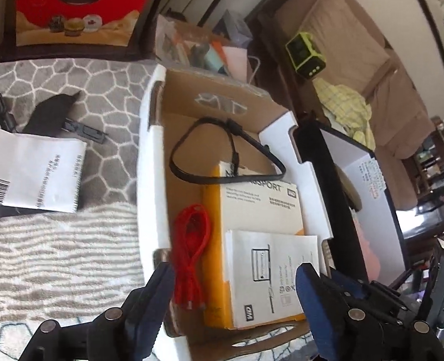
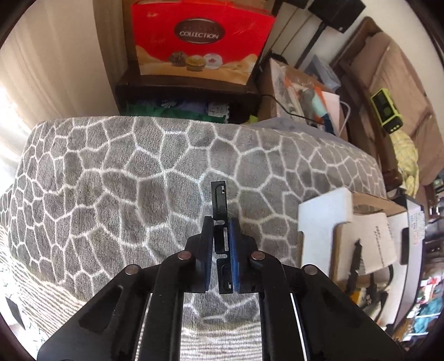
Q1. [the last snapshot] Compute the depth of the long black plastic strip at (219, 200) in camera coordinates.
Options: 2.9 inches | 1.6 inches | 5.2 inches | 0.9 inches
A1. 5.2 inches

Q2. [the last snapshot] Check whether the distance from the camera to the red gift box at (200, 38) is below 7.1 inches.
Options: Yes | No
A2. No

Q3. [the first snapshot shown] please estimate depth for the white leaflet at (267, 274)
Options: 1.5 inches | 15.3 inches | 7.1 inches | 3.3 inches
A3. 7.1 inches

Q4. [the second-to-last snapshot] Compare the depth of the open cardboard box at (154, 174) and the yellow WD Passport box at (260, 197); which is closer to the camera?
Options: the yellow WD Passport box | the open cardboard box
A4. the open cardboard box

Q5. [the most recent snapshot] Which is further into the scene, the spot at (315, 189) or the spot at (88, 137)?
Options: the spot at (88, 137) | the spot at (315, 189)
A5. the spot at (315, 189)

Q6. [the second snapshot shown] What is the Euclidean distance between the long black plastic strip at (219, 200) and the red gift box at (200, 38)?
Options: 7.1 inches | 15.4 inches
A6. 15.4 inches

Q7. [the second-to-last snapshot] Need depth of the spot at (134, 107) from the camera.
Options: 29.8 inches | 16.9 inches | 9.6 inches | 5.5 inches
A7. 9.6 inches

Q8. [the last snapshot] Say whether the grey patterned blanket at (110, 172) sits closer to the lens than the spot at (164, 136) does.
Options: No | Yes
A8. Yes

